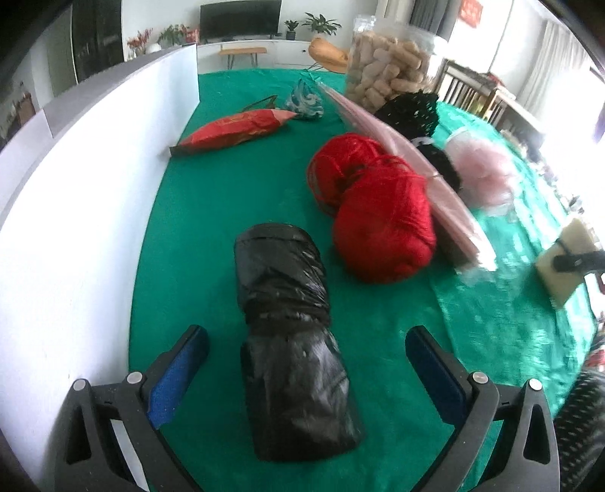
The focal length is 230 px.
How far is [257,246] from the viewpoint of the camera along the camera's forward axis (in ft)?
0.366

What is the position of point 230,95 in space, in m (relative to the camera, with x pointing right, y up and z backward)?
(-0.121, 0.266, -0.293)

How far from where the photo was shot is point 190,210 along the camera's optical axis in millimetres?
164

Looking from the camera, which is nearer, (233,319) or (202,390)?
(202,390)

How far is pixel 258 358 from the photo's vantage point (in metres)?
0.082

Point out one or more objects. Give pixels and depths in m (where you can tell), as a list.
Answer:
- clear snack jar (389,68)
- white board (76,189)
- red packet (235,130): 0.197 m
- green tablecloth (226,211): 0.166 m

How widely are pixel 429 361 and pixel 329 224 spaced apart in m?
0.117

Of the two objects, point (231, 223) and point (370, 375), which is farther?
point (231, 223)

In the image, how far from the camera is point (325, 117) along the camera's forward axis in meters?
0.268

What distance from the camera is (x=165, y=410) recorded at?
63 millimetres

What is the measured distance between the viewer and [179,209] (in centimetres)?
16.4

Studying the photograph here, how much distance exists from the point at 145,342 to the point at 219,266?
0.070 meters

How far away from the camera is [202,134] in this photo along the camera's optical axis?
18.1 centimetres

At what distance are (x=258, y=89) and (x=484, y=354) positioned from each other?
46.0 centimetres

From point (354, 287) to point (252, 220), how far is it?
8.5cm

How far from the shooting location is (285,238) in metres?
0.114

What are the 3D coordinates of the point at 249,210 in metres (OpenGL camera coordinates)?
(-0.042, 0.037, -0.169)

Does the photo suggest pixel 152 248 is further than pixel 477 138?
No
